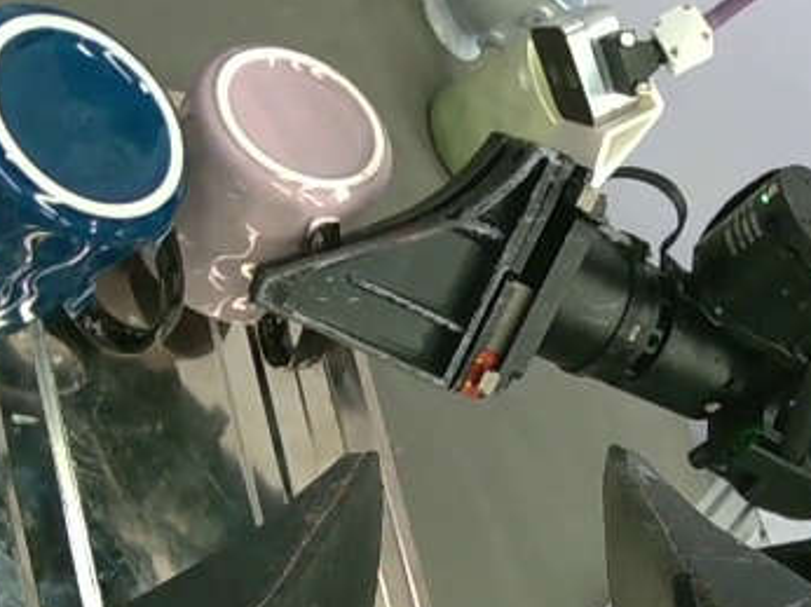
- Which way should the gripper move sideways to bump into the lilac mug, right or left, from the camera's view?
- left
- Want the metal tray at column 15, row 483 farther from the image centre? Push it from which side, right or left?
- right
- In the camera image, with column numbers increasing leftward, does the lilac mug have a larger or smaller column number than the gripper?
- larger
